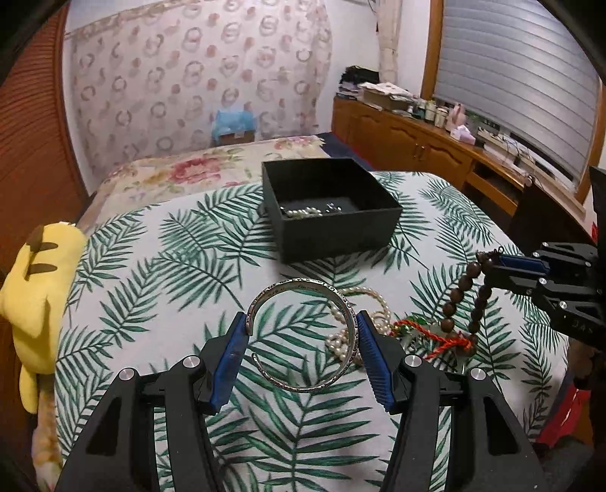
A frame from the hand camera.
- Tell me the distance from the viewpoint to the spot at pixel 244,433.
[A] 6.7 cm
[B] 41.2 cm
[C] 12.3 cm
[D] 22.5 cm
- [C] 12.3 cm
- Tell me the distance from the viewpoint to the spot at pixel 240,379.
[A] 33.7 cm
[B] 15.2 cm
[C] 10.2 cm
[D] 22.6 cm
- [B] 15.2 cm
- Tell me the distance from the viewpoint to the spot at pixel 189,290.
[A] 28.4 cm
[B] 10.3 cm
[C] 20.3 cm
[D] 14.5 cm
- [C] 20.3 cm
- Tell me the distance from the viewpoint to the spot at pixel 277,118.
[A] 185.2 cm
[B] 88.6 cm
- [A] 185.2 cm
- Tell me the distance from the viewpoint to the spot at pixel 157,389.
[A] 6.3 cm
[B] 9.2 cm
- [A] 6.3 cm
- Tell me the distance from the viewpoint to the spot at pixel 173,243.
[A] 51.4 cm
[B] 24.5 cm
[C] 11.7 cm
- [B] 24.5 cm
